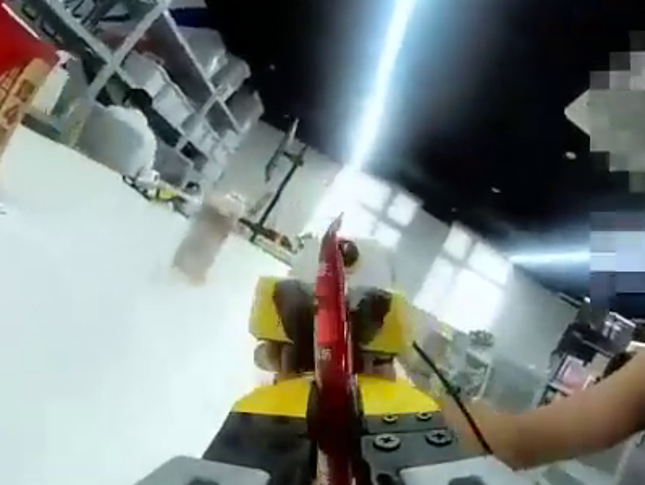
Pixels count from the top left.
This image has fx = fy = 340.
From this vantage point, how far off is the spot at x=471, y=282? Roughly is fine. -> 3778 millimeters
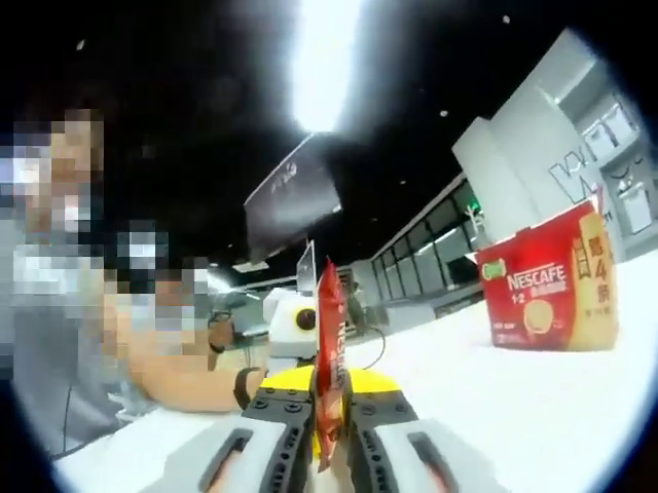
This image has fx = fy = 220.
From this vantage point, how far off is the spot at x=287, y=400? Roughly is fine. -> 67 millimeters
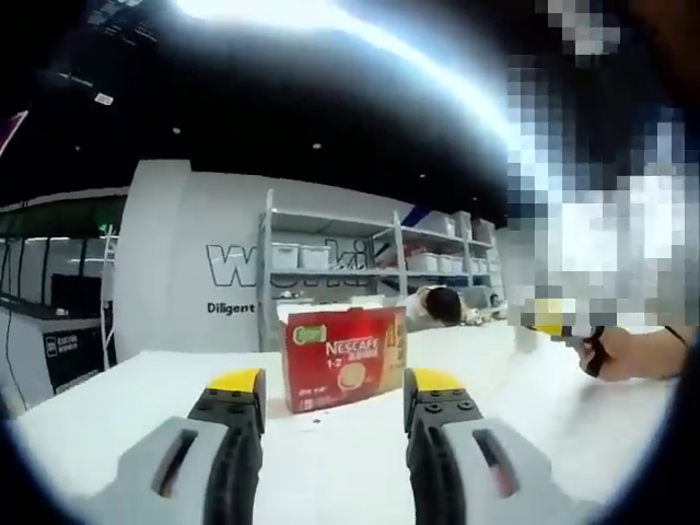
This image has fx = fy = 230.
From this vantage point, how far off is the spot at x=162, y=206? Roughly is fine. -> 1869 millimeters
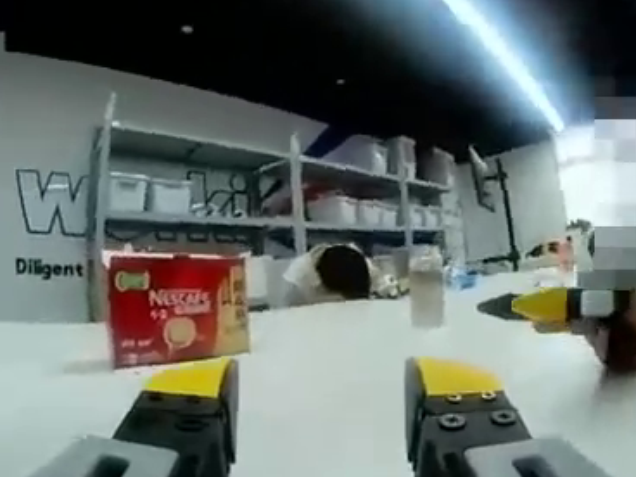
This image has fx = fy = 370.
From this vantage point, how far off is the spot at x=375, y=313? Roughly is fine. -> 1016 millimeters
